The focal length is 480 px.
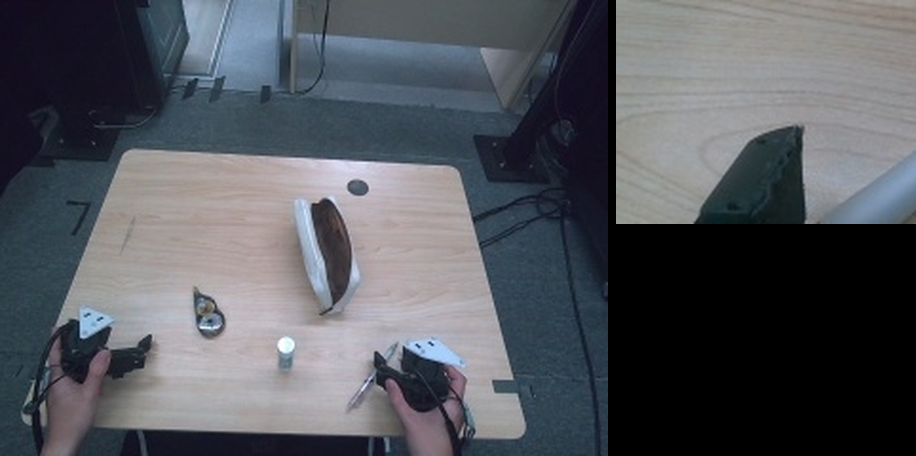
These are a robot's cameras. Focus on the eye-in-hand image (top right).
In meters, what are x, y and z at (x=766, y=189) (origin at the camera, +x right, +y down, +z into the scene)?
(0.000, 0.012, 0.074)

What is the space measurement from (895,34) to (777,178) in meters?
0.072

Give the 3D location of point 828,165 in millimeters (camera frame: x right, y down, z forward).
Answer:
(16, 13, 119)

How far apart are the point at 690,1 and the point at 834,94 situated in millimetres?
61

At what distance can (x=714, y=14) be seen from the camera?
157 millimetres

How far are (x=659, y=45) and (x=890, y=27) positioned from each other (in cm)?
7.0

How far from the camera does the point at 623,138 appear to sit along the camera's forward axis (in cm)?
14.3

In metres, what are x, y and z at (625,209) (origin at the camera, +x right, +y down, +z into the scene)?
(-0.034, 0.025, 0.131)

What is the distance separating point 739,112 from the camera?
0.136 metres

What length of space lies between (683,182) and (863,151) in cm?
4.6

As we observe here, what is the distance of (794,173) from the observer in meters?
0.086

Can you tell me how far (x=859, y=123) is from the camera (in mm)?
122

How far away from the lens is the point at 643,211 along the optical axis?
0.424 feet

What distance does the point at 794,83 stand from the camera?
0.135 metres

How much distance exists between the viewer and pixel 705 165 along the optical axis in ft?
0.427

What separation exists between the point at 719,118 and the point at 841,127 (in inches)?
1.33

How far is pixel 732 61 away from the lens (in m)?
0.145
